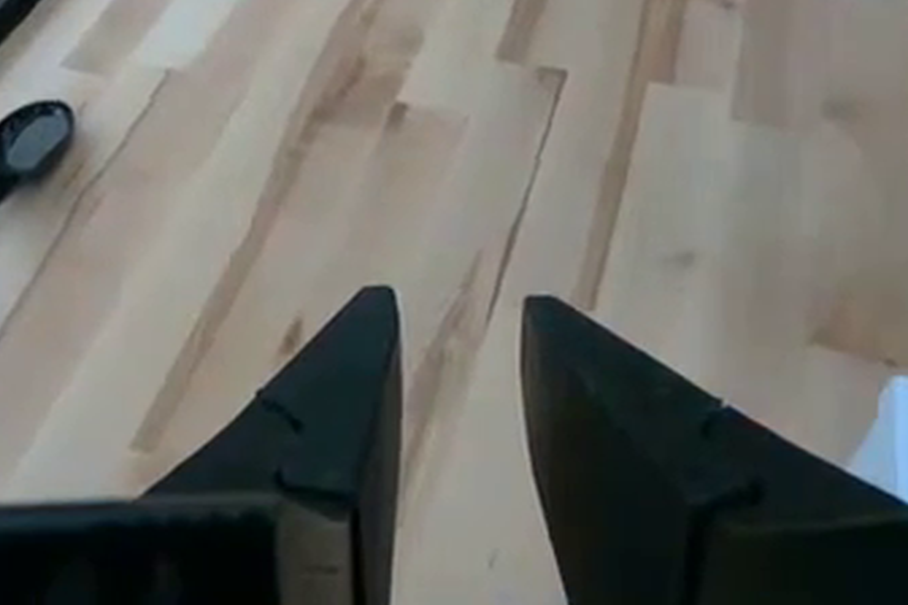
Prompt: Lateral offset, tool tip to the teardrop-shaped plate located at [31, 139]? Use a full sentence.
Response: The lateral offset of the teardrop-shaped plate located at [31, 139] from the gripper fingertips is 21.3 centimeters left.

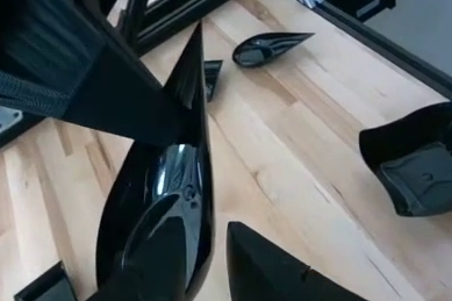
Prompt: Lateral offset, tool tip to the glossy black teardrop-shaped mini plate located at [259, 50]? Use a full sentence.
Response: The lateral offset of the glossy black teardrop-shaped mini plate located at [259, 50] from the gripper fingertips is 8.7 centimeters right.

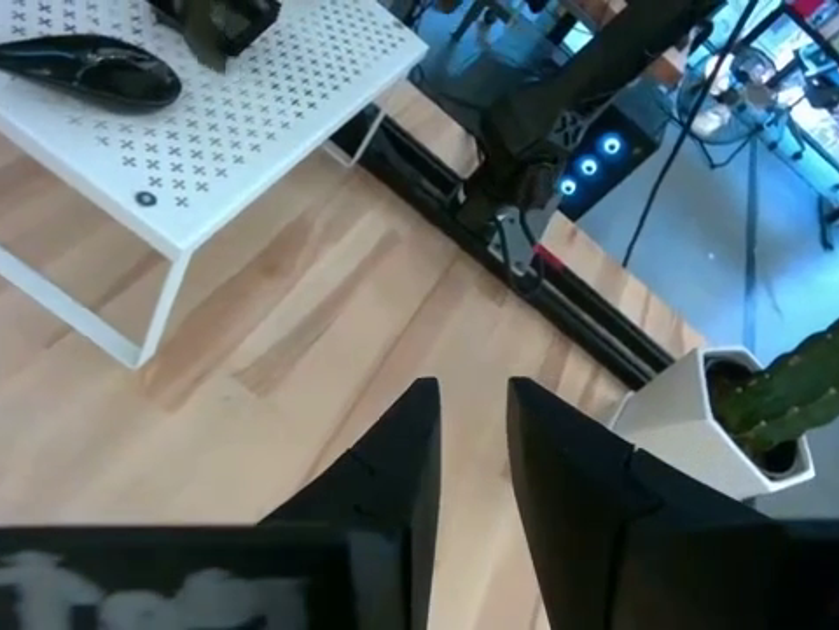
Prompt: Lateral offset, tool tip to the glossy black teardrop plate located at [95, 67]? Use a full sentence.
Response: The lateral offset of the glossy black teardrop plate located at [95, 67] from the gripper fingertips is 17.6 centimeters left.

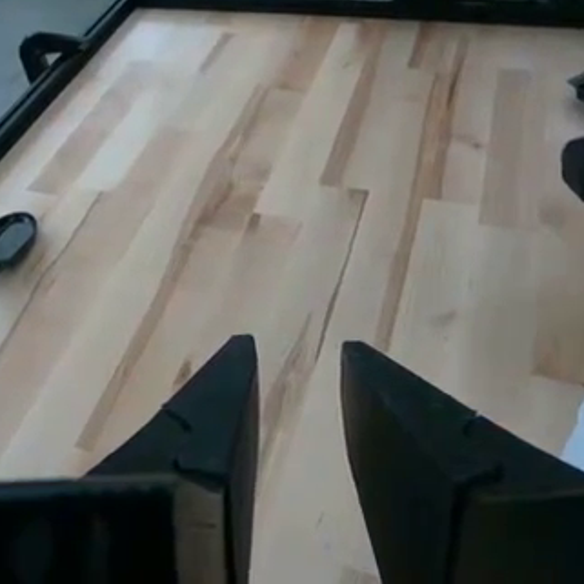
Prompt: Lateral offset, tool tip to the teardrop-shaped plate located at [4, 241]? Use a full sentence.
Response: The lateral offset of the teardrop-shaped plate located at [4, 241] from the gripper fingertips is 21.6 centimeters left.

